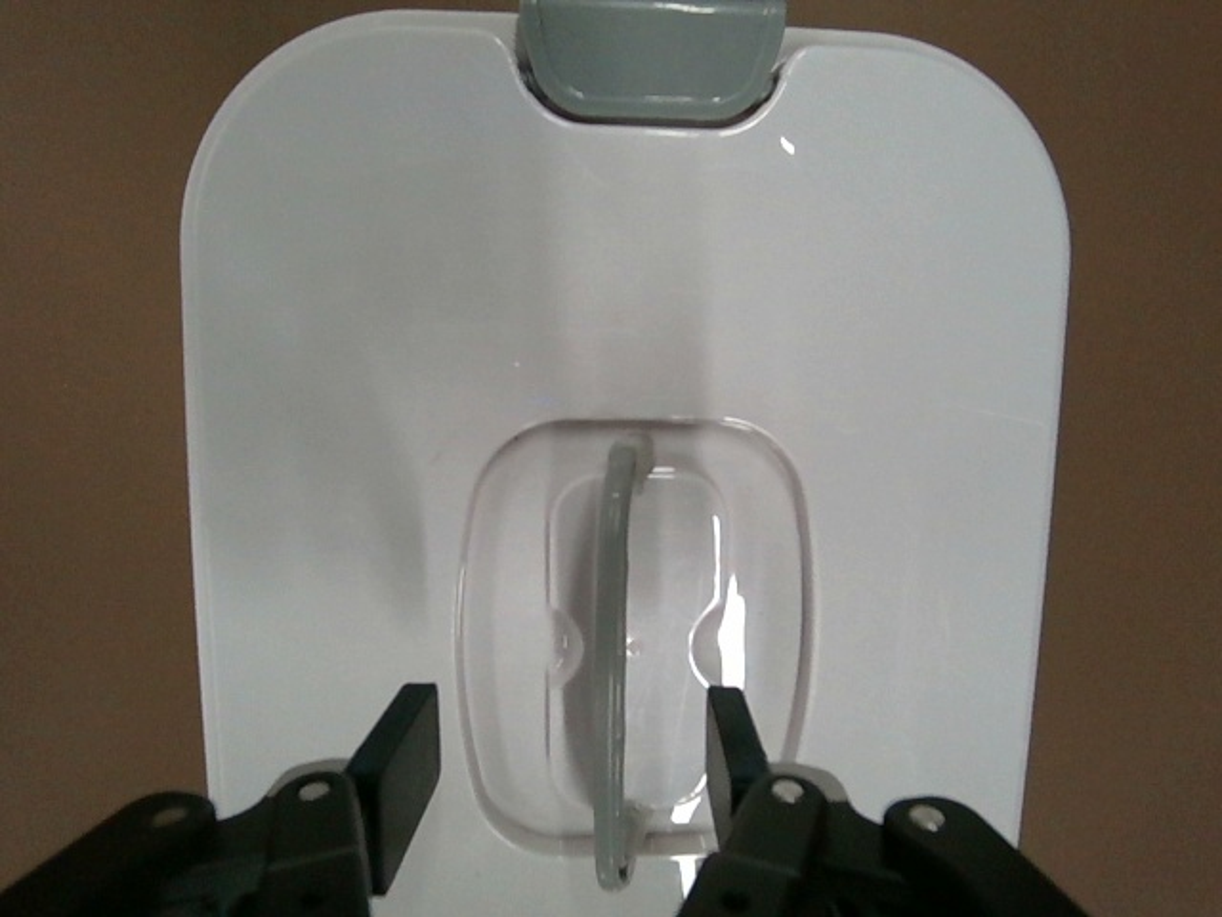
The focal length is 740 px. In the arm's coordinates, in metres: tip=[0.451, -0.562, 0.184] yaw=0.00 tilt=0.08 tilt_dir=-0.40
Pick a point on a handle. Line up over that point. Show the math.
Handle: at (631, 459)
Where the gripper would land: (569, 682)
Gap right in the image ≈ 0.017 m
Gap up in the image ≈ 0.060 m
Image right, in the arm's axes = (cos(yaw), sin(yaw)) = (cos(0.00), sin(0.00)) = (1.000, 0.000)
Image up, in the arm's axes = (-sin(yaw), cos(yaw)) = (0.000, 1.000)
Move = gap right * image right + gap up * image up = 0.017 * (1.000, 0.000) + 0.060 * (0.000, 1.000) = (0.017, 0.060) m
Target = tip + move = (0.451, -0.562) + (0.017, 0.060) = (0.468, -0.502) m
Length of the move = sqrt(0.017^2 + 0.060^2) = 0.062 m
Lined up before moving (within 0.02 m)? 0.062 >= 0.02, so no
